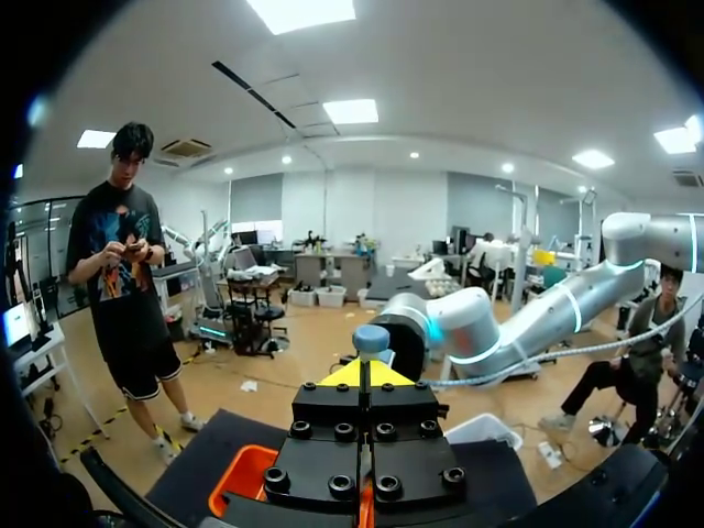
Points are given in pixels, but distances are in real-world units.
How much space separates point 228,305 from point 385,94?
2.882 m

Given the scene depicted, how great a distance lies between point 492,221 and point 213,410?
18.584 ft

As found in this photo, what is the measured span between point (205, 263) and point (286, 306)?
152.8cm

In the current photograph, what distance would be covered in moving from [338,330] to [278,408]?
1.397m

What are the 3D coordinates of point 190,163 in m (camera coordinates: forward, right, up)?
(3.150, -3.269, 2.131)

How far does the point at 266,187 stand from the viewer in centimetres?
499.9

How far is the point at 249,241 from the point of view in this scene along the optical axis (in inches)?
199.06

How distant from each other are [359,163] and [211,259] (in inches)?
132.22

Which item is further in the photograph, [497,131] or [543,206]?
[543,206]

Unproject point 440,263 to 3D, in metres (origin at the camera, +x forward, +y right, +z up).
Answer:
(2.043, 0.702, 0.109)

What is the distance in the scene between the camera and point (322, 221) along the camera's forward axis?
4.988m

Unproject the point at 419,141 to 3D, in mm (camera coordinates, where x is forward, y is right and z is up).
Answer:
(2991, 837, 1993)

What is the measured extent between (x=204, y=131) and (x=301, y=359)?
3.169 m

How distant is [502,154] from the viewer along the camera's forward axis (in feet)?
9.559

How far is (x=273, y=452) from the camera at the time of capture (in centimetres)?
26.9

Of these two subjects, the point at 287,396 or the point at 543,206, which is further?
the point at 543,206

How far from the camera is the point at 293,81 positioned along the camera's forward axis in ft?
5.139

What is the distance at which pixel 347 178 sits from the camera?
4.657 meters

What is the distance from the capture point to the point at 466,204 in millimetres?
4625

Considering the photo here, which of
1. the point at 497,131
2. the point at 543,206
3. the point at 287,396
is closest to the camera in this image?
the point at 287,396

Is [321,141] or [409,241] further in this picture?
[409,241]

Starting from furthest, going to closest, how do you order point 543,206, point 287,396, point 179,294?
point 543,206 > point 179,294 > point 287,396

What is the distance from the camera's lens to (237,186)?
16.572 ft
